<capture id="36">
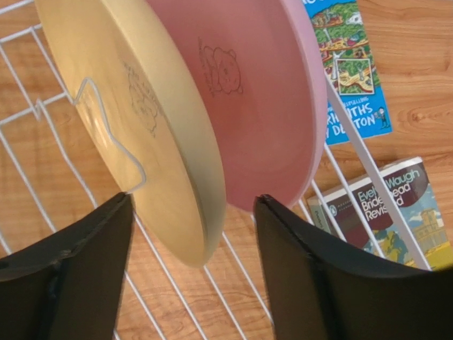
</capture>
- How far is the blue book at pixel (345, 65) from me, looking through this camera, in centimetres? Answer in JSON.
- {"value_cm": 37.0}
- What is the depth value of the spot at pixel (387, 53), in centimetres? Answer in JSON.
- {"value_cm": 42.1}
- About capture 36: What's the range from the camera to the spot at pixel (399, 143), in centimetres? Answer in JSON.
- {"value_cm": 41.6}
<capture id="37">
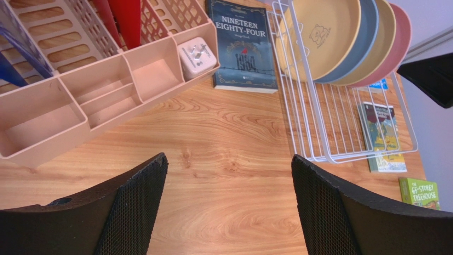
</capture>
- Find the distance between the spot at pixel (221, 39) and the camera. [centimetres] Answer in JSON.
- {"value_cm": 48.0}
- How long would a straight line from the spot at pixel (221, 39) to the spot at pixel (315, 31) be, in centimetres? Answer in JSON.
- {"value_cm": 19.6}
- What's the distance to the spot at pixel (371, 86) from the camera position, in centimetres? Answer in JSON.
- {"value_cm": 67.8}
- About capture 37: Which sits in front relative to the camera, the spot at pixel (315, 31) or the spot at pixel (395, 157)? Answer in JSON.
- {"value": "spot at pixel (315, 31)"}
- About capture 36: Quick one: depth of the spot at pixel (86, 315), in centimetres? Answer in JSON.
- {"value_cm": 8.8}
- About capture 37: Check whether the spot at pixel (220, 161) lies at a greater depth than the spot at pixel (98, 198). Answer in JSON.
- {"value": true}
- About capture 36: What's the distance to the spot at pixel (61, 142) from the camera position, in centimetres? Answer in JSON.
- {"value_cm": 29.1}
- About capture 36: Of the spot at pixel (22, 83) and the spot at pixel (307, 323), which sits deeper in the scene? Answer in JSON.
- {"value": "spot at pixel (22, 83)"}
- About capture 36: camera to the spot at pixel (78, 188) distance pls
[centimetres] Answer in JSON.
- {"value_cm": 29.4}
